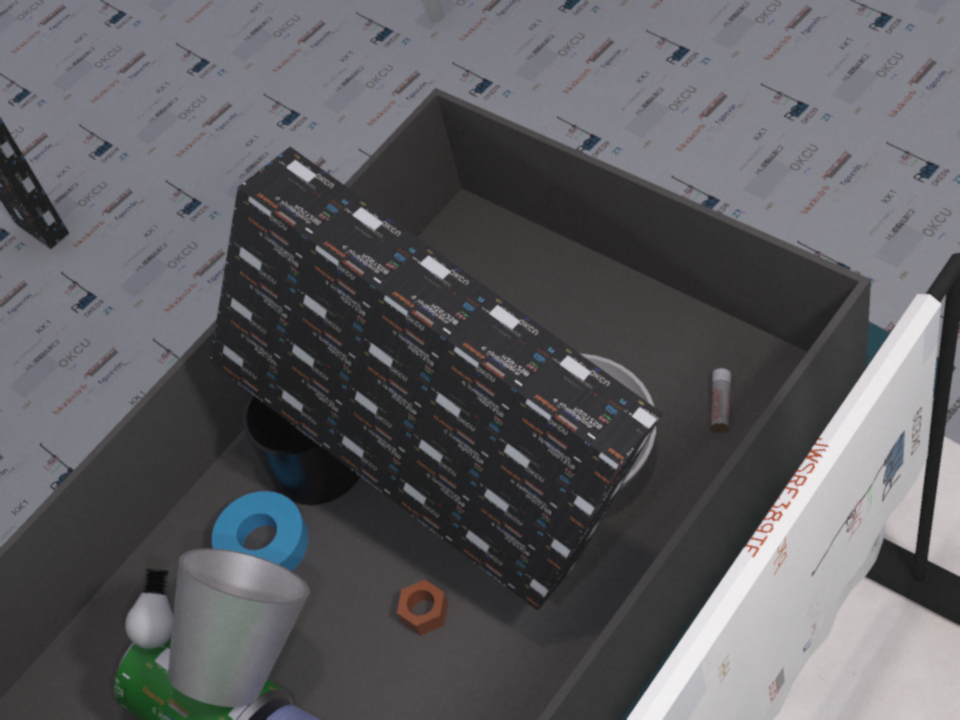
In three-dimensional space, how far apart are the cup at (228,626) and the battery at (720,400)? Roughly is fine.
=> approx. 0.42 meters
How far is the battery at (720,400) from where the picture was taken? Roughly is fine.
=> approx. 1.20 meters
What's the range from the camera to the bulb at (151,613)? Roughly is fine.
=> approx. 1.07 meters
Out of the point at (229,389) and the cup at (228,626), which is closer in?
=> the cup at (228,626)
From where the camera stands, is the point at (736,42) or the point at (307,608) closer?
=> the point at (307,608)
Looking at this photo, what's the depth of the point at (698,406)? Roughly is fine.
=> approx. 1.22 meters
depth from camera for the point at (953,305)
Roughly is fine.
=> approx. 0.83 meters
Compare the point at (275,247) with the point at (119,705): which one is closer to the camera?
=> the point at (275,247)
